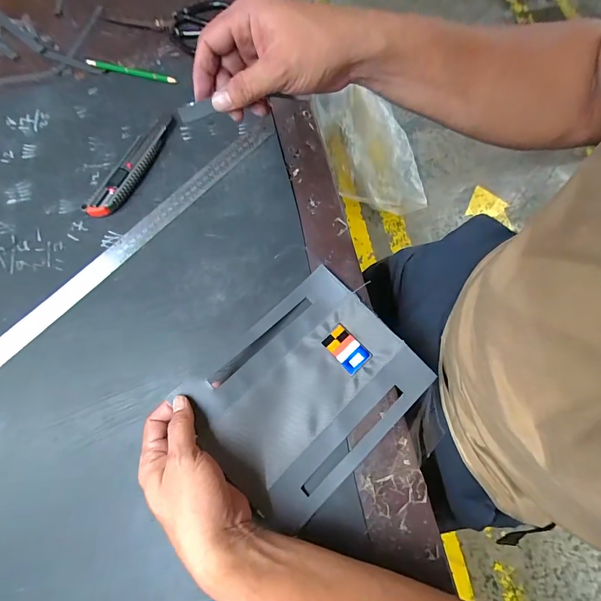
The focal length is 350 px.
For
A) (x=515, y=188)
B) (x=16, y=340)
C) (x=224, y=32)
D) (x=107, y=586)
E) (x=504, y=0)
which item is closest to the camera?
(x=224, y=32)

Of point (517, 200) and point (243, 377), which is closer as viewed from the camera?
point (243, 377)

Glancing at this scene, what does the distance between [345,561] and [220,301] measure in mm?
270

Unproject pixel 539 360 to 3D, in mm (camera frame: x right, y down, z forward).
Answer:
(182, 46, 267)

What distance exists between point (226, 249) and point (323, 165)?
0.166m

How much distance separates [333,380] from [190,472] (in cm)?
16.3

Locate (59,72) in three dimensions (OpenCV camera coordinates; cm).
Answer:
(-36.0, -34.0, 52.2)

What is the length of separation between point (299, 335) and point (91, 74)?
1.637ft

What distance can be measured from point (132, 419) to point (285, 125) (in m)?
0.404

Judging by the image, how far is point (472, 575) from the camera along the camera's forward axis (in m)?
0.972

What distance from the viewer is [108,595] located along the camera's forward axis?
322mm

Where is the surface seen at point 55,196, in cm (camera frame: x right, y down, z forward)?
(-31.7, -13.4, 45.2)

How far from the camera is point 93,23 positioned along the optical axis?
0.552m

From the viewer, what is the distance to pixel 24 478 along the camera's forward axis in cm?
35.4

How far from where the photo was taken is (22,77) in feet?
1.743

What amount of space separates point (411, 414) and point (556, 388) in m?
0.142

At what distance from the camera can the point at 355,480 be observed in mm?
344

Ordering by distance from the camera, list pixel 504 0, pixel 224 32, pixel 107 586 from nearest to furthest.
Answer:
1. pixel 224 32
2. pixel 107 586
3. pixel 504 0

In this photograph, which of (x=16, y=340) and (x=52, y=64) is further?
(x=52, y=64)

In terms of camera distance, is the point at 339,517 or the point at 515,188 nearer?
the point at 339,517

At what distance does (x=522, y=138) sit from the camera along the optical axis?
34.5cm

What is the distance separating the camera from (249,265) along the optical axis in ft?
1.344

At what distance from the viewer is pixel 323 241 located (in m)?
0.418
